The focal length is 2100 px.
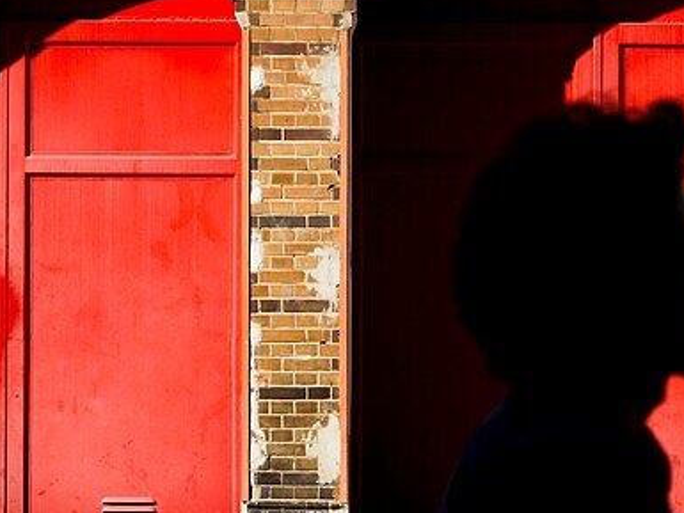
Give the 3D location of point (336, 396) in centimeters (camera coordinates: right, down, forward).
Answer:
(-3, 75, 1128)

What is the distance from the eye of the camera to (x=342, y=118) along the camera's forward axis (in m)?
11.3

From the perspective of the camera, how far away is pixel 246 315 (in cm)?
1148

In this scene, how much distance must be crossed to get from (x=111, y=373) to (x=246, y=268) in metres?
1.11

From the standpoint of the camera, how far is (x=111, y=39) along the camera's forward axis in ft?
38.9

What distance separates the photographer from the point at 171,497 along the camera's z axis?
11.9 metres

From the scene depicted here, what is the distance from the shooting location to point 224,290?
11.9 meters

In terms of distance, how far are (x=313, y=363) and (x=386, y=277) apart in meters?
0.76

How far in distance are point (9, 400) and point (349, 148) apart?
7.98 ft

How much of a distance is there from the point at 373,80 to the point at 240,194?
3.20 feet

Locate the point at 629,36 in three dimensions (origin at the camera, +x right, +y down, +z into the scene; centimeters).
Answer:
(160, -123, 1164)

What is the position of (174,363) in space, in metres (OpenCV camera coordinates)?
(-0.93, 0.60, 11.90)

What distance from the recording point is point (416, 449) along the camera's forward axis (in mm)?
11826

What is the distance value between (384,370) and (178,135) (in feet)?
5.70

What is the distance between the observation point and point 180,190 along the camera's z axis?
11.9 m

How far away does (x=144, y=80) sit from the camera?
38.9ft

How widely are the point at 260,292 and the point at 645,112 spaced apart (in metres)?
9.13

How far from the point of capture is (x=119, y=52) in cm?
1186
